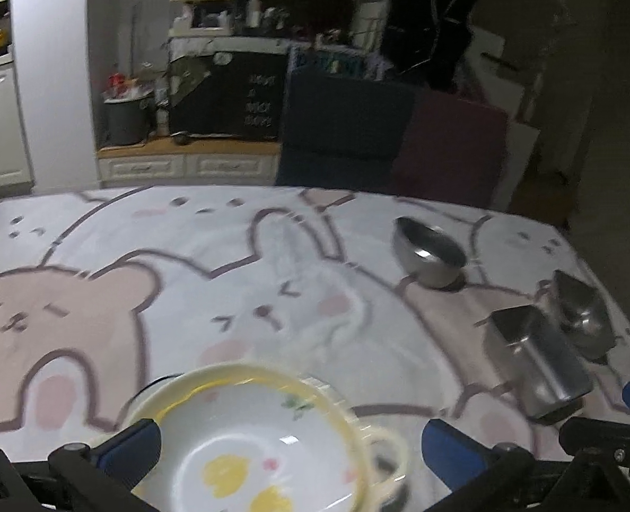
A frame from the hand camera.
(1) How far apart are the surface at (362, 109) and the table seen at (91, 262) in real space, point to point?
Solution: about 0.97 meters
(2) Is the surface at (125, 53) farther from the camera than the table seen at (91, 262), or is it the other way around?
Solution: the surface at (125, 53)
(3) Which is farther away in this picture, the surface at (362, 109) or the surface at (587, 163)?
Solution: the surface at (587, 163)
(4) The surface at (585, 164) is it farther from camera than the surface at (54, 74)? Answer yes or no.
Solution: yes
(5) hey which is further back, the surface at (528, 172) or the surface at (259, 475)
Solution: the surface at (528, 172)
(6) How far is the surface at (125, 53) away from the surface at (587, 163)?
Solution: about 3.31 meters
